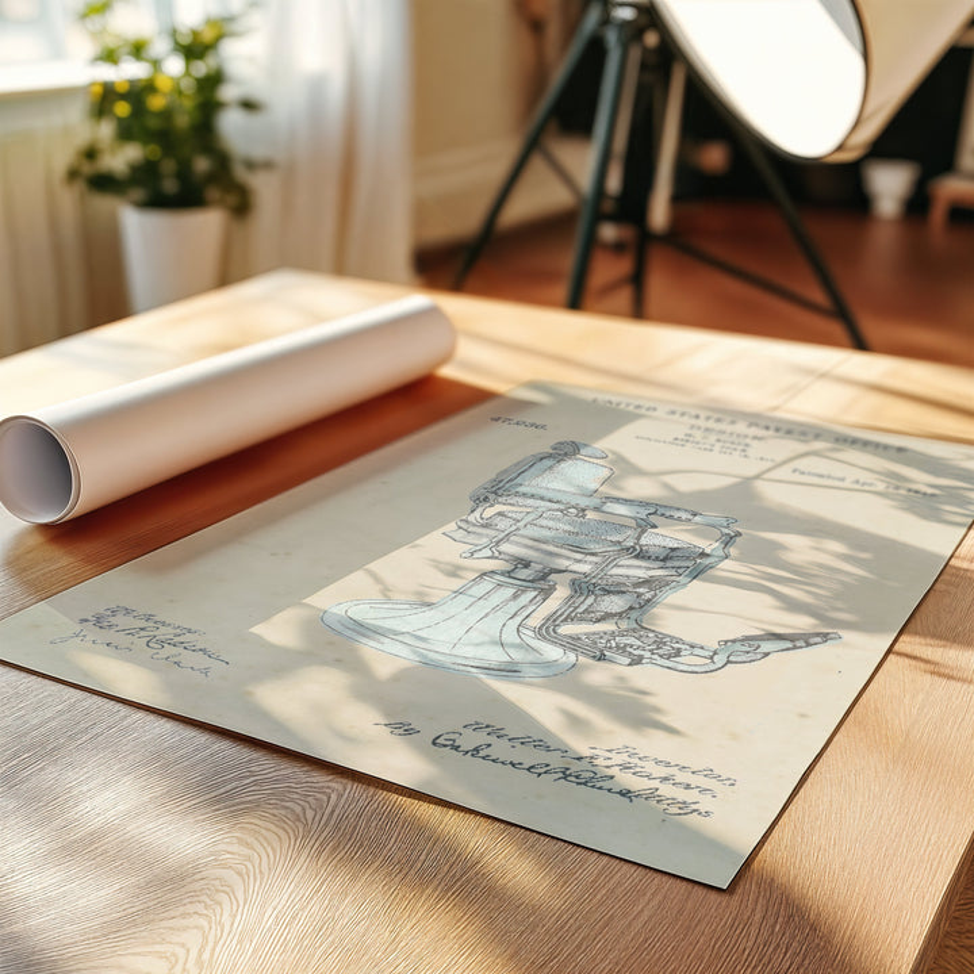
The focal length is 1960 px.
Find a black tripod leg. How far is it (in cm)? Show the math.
Pixel: (601, 150)
Endpoints: (574, 307), (622, 20)
Apparent size = √((622 − 574)² + (307 − 20)²) = 291 px
Physical size ≈ 55.0 cm
Depth = focal length × physical size ÷ apparent size = 1960 × 55.0 ÷ 291 = 370.4 cm
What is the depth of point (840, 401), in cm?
291.5
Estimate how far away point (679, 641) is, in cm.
229.0
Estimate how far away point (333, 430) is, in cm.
280.3
